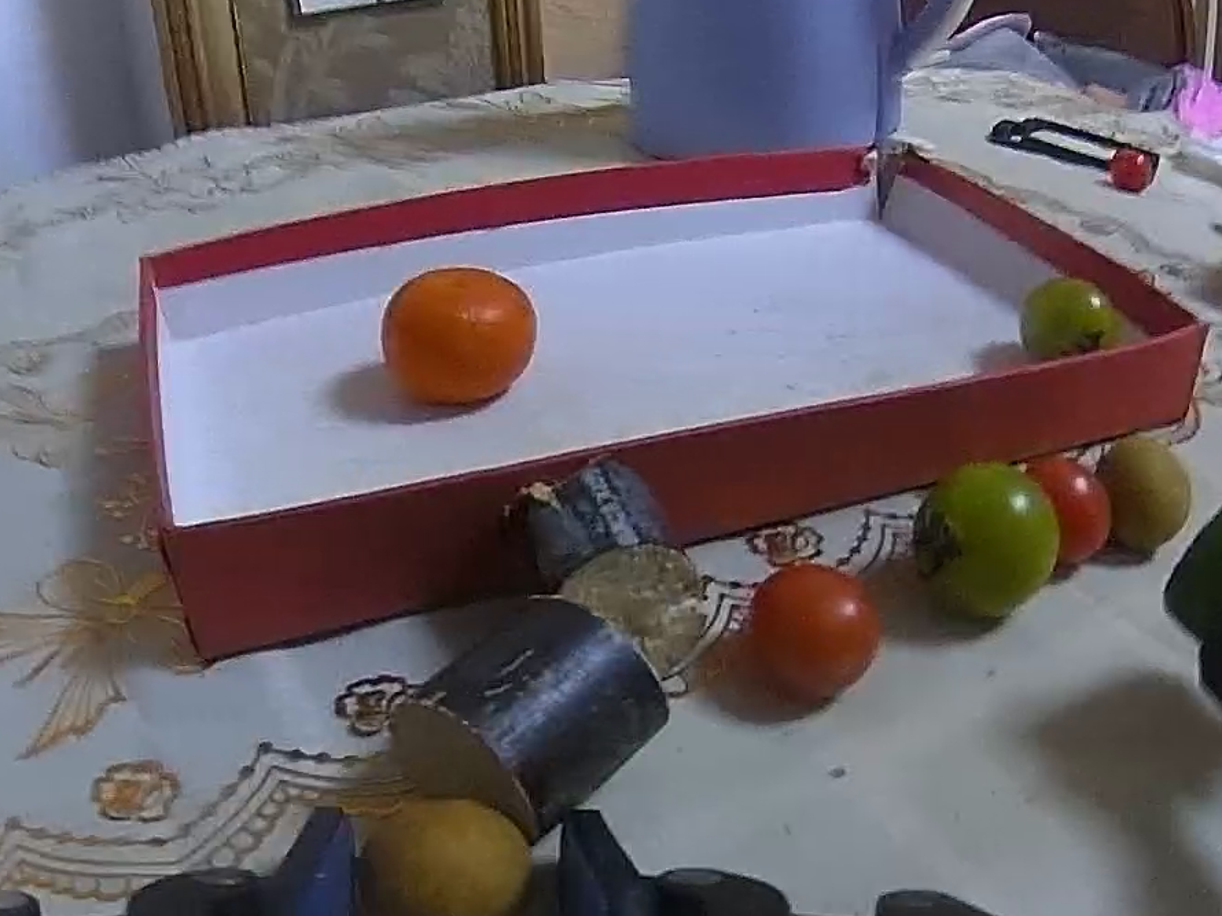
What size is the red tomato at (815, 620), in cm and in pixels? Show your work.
Real span ≈ 2.7 cm
Endpoints: (800, 699), (826, 566)
Span in pixels = √((826 - 800)² + (699 - 566)²) = 136 px
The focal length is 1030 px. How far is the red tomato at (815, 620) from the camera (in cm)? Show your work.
Distance from the camera = focal length × real span / span in pixels = 1030 × 2.7 / 136 = 20.4 cm
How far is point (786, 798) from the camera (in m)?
0.178
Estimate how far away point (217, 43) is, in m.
0.799
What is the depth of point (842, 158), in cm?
39.6
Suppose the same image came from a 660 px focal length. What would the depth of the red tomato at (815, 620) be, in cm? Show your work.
Distance from the camera = focal length × real span / span in pixels = 660 × 2.7 / 136 = 13.1 cm
